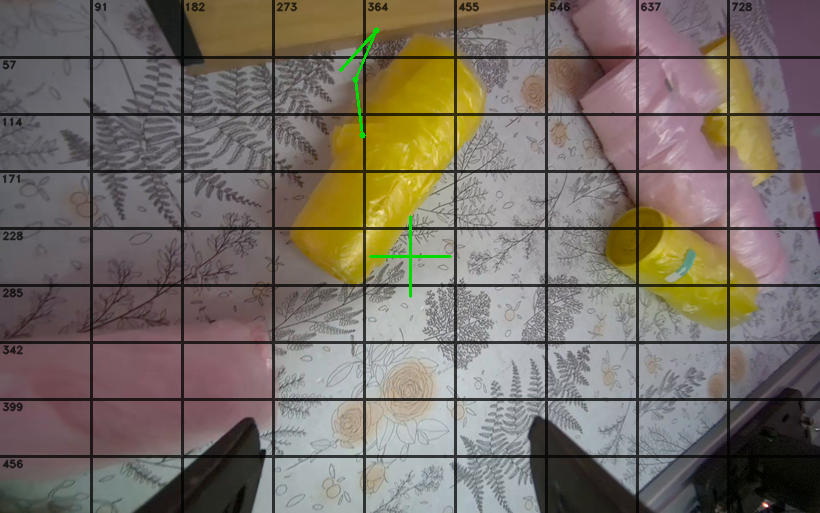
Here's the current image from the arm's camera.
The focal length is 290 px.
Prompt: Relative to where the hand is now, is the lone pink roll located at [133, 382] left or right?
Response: Left.

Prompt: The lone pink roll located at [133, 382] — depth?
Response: About 11.5 centimeters.

